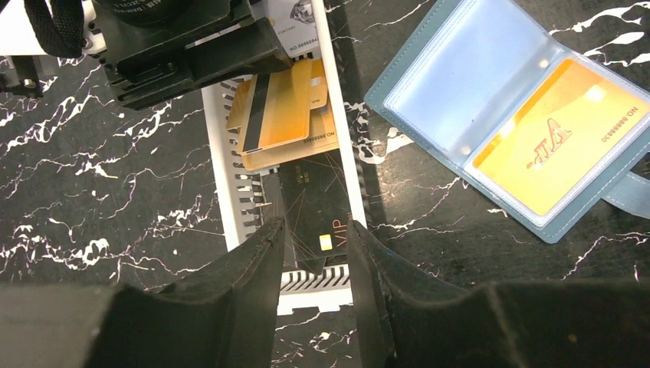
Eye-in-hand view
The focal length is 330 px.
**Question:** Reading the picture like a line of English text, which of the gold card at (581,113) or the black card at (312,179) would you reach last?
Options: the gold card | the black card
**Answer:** the gold card

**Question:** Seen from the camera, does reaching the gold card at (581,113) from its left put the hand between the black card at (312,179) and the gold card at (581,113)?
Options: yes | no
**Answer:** yes

